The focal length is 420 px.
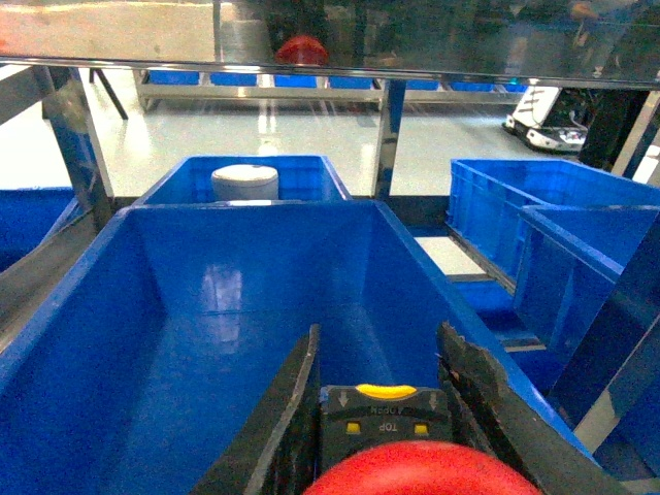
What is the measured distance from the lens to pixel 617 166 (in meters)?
1.081

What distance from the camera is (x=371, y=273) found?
0.606m

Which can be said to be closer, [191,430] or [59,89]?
[191,430]

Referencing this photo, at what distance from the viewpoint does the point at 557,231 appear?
1.777 ft

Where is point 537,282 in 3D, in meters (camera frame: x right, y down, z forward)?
(0.291, 0.038, 0.609)

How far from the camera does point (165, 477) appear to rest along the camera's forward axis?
396 millimetres

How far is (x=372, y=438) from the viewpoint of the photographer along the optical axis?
8.1 cm

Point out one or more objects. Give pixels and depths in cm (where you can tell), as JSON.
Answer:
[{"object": "red button", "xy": [418, 469], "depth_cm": 6.1}, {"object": "shelf rail", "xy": [309, 68]}]

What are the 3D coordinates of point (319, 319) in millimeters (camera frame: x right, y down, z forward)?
(-31, 95, 627)

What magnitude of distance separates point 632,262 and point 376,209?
34.4 centimetres

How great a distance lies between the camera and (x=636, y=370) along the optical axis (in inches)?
11.75

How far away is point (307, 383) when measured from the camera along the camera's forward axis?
0.257 feet

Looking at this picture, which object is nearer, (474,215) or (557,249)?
(557,249)

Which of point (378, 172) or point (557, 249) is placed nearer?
point (557, 249)

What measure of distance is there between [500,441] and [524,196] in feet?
2.413

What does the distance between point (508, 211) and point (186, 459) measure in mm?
663

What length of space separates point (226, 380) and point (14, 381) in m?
0.260

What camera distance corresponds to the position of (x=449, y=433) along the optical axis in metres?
0.084
